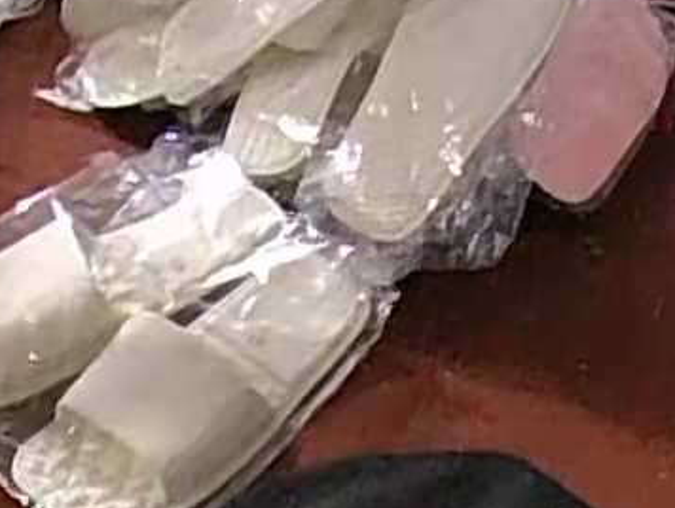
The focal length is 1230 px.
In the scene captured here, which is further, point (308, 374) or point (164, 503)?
point (308, 374)

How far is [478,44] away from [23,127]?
0.379 m

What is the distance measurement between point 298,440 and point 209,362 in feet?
0.225

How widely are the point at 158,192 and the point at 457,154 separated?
0.207 metres

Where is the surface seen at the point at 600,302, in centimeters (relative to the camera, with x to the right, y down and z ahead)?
(19.0, 3.5, 88.4)

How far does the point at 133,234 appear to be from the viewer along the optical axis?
2.638 feet

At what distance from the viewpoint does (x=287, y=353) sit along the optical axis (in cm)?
73.7

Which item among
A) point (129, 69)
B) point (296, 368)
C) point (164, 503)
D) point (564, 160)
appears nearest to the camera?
point (164, 503)

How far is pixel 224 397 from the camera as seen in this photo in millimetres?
699

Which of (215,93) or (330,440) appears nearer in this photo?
(330,440)

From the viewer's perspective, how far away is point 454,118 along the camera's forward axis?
788 mm

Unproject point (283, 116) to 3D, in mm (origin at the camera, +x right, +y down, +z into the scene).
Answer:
(-37, -94, 841)

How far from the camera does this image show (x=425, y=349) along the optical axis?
0.817m

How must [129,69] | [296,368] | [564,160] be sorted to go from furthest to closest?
[129,69] → [564,160] → [296,368]

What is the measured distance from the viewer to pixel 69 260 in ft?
2.495

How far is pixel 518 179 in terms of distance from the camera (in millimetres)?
798

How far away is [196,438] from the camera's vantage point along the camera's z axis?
68.2 cm

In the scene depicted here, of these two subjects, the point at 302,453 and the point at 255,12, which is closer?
the point at 302,453

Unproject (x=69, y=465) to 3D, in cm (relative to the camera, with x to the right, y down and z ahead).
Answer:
(-14.5, 11.4, 67.5)

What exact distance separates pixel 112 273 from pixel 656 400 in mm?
416

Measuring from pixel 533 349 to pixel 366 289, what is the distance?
158 millimetres

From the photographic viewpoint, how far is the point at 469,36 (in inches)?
31.62

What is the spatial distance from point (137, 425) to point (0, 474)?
0.080 metres
